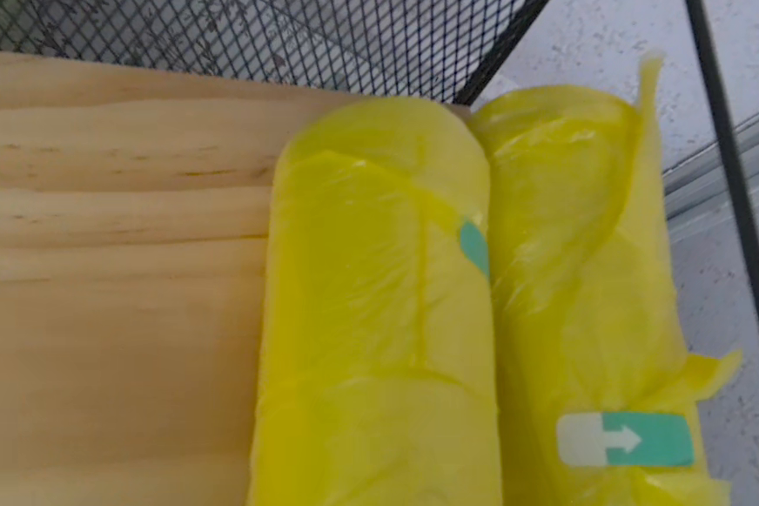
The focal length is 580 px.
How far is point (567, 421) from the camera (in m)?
0.125
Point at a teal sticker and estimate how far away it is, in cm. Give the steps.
Position in the image: (598, 440)
Opposite edges: (557, 439), (691, 439)
Apparent span = 691 - 557 = 134 px
Physical span ≈ 2.8 cm
Distance = focal length * physical span / apparent span = 580 * 2.8 / 134 = 12.1 cm
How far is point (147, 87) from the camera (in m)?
0.152
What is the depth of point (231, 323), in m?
0.144
